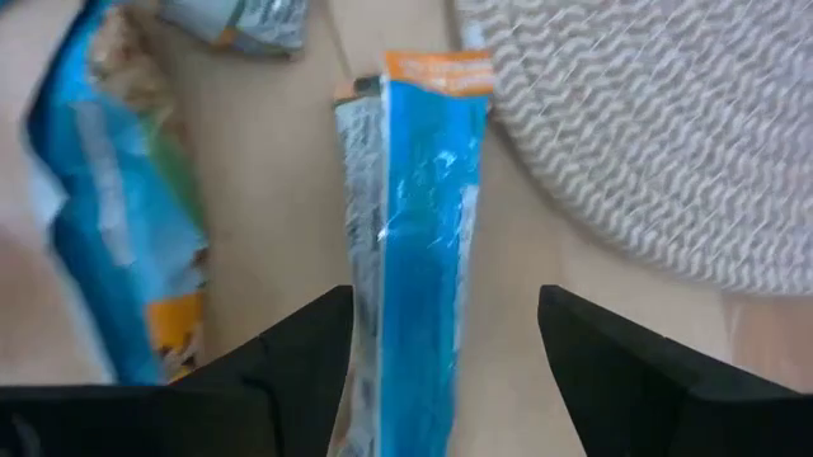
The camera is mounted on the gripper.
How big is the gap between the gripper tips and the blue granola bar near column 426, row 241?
0.9 inches.

